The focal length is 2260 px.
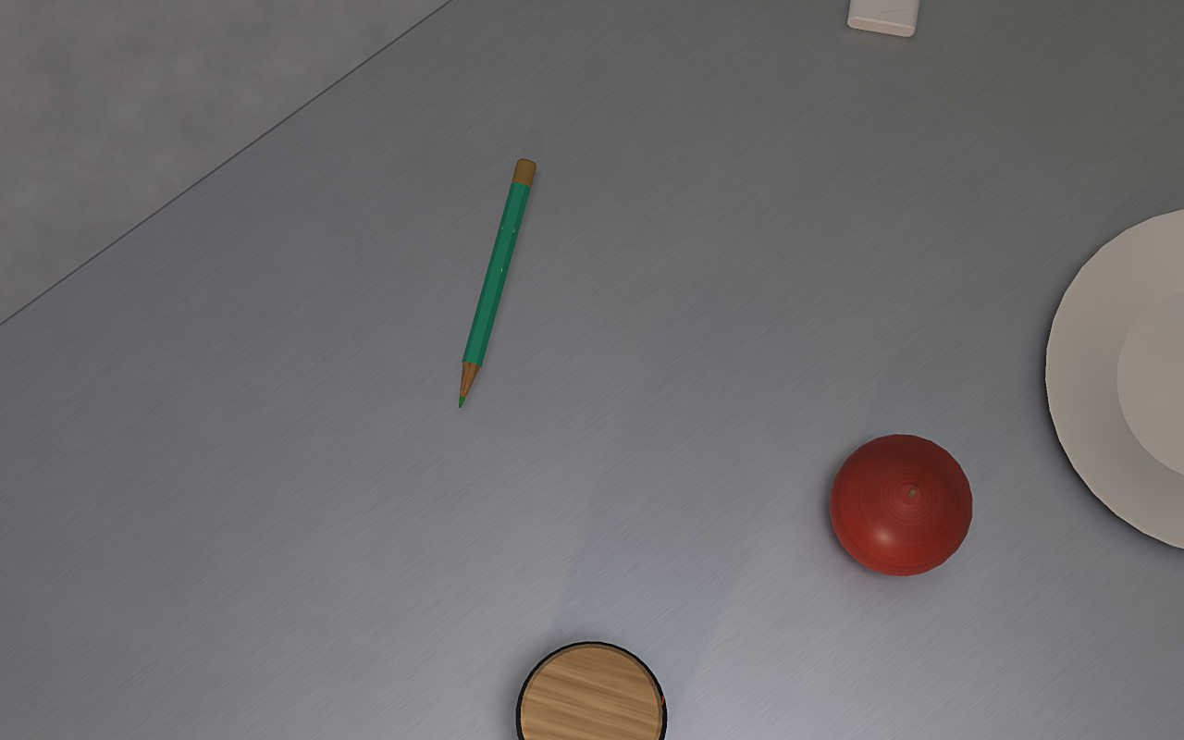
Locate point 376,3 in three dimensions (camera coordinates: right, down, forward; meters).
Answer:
(-0.185, -0.315, 1.942)

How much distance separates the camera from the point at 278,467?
46.34 inches

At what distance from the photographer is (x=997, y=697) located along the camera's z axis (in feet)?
3.787

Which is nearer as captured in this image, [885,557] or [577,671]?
[577,671]

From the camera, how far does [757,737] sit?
3.772 ft

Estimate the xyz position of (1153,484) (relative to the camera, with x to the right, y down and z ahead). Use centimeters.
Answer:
(29.0, 5.9, 116.7)

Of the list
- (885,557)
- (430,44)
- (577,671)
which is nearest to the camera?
(577,671)

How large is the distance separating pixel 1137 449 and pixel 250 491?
46.1 cm

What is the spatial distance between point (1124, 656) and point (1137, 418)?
0.406ft

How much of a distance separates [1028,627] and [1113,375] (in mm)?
140

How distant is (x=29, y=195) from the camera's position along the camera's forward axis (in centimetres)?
190.5

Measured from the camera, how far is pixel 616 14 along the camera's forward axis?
4.032ft

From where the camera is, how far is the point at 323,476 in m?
1.176

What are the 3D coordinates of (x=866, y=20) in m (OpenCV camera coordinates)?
(0.147, -0.187, 1.213)

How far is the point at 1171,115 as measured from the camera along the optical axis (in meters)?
1.219

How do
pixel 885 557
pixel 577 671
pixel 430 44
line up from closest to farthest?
pixel 577 671
pixel 885 557
pixel 430 44

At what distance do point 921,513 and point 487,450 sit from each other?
0.752ft

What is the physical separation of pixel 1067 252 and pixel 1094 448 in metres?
0.109

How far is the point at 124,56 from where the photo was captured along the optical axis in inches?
76.01

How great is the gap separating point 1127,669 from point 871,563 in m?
0.149

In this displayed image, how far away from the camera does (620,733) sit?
3.415 ft

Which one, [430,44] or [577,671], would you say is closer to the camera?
[577,671]
